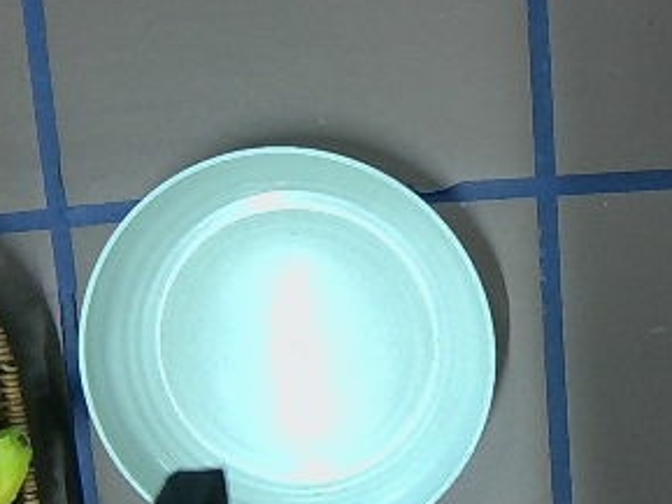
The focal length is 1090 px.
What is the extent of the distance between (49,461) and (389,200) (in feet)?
0.72

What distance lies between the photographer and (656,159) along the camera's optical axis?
19.76 inches

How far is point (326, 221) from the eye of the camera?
52.5cm

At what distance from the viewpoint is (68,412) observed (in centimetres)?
56.7

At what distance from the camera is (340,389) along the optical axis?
537 millimetres

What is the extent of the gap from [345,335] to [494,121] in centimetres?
12.6

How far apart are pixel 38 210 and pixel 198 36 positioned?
117 mm

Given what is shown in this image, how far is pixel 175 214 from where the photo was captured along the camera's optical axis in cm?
52.7

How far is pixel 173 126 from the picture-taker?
0.54 m

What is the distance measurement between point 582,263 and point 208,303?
18.2 cm

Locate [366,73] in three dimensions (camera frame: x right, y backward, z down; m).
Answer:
(0.015, -0.517, -0.085)

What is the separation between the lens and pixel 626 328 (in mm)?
517

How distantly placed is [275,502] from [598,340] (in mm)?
178

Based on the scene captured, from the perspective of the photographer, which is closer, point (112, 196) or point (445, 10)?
point (445, 10)

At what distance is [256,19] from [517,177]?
0.14m

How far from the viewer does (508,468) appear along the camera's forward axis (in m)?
0.54

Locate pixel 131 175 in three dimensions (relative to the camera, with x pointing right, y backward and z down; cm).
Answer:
(-9.8, -54.3, -3.7)

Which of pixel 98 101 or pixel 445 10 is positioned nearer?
pixel 445 10

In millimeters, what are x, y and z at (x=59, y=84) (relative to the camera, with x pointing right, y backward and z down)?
(-131, -541, -81)

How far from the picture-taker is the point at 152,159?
0.54 metres

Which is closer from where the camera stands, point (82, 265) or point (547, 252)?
point (547, 252)
